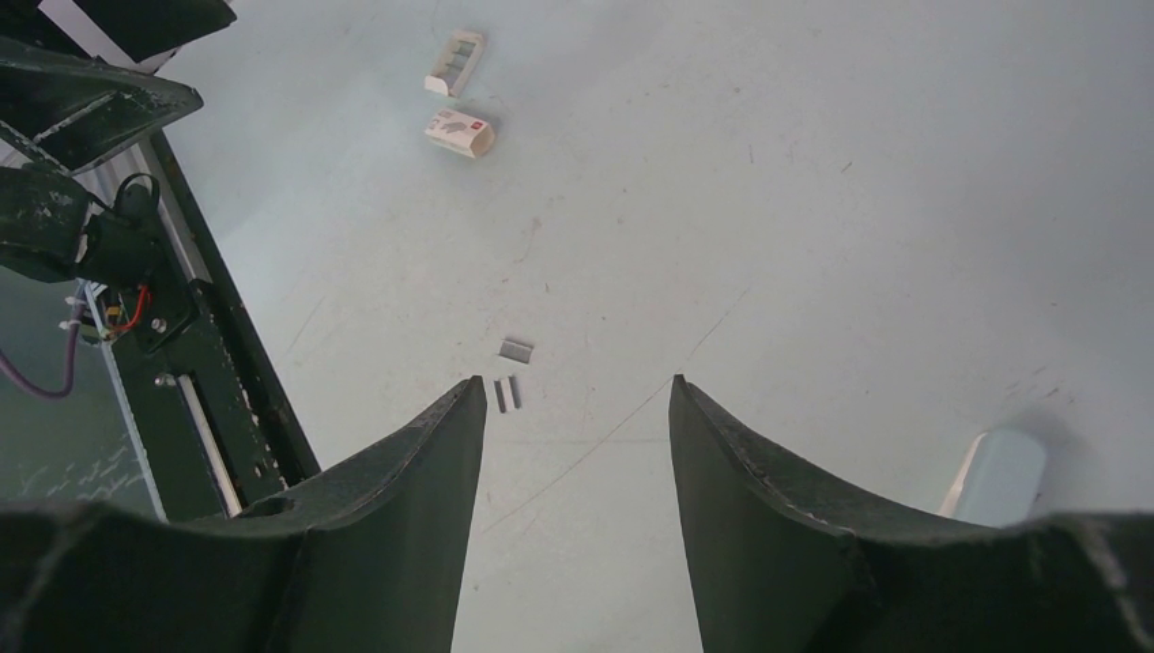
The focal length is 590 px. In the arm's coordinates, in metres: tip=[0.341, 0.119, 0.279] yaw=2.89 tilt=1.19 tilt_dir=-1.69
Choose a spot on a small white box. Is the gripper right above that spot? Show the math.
Small white box: pixel (459, 132)
Going straight down, the gripper lands at: (695, 455)
Offset right in the image ≈ -0.181 m
Offset up in the image ≈ 0.268 m
Image right, in the arm's axes = (cos(yaw), sin(yaw)) = (cos(2.89), sin(2.89)) = (-0.969, 0.249)
Image up, in the arm's axes = (-sin(yaw), cos(yaw)) = (-0.249, -0.969)
Move = offset right × image right + offset up × image up = -0.181 × (-0.969, 0.249) + 0.268 × (-0.249, -0.969) = (0.109, -0.305) m
Goal = tip + move = (0.341, 0.119) + (0.109, -0.305) = (0.450, -0.186) m
Length of the move = √(0.109² + (-0.305)²) = 0.324 m
Lined up (within 0.02 m)? 0.324 ≥ 0.02, so no
